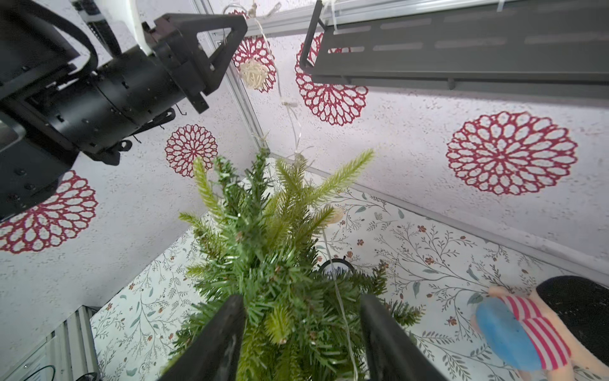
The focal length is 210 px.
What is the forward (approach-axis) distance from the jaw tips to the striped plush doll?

0.116 m

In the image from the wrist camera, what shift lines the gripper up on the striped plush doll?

0.330 m to the right; 0.204 m down

